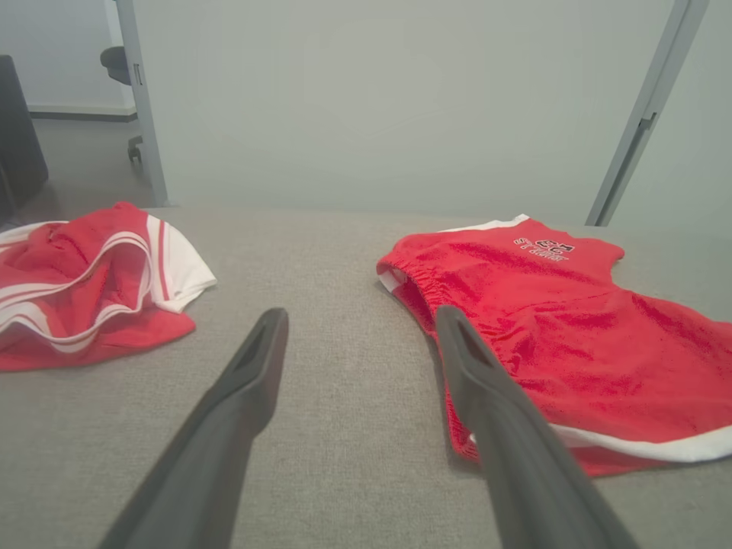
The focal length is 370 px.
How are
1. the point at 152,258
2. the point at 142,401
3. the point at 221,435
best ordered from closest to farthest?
the point at 221,435 → the point at 142,401 → the point at 152,258

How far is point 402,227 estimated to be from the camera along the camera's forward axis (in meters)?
0.48

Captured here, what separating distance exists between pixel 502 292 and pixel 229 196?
2.196 ft

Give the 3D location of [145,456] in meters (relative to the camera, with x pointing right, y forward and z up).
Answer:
(-0.126, 0.206, -0.104)

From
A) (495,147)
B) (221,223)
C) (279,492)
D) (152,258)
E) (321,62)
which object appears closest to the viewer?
(279,492)

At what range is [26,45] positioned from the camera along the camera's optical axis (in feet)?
7.60

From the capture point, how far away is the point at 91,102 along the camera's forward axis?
99.87 inches

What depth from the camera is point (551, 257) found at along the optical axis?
415 millimetres

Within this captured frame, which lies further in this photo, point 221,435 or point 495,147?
point 495,147

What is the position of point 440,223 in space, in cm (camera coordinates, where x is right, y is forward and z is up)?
(10.0, 50.7, 6.8)

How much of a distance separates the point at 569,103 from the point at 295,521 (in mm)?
868

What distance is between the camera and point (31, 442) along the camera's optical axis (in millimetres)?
207

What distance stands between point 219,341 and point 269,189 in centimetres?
60.3

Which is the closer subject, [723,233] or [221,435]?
[221,435]

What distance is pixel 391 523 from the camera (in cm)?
19.0

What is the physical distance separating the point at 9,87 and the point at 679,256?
1.90 meters

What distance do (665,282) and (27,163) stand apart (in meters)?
1.90

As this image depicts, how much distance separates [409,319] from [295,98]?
1.929ft

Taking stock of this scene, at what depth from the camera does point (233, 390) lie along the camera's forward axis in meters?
0.08

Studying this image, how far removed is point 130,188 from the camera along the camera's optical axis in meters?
1.60

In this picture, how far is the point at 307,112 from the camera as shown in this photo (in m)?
0.74

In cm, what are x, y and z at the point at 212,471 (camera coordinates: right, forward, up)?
(-2.6, 6.0, -3.3)

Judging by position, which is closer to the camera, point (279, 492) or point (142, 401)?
point (279, 492)
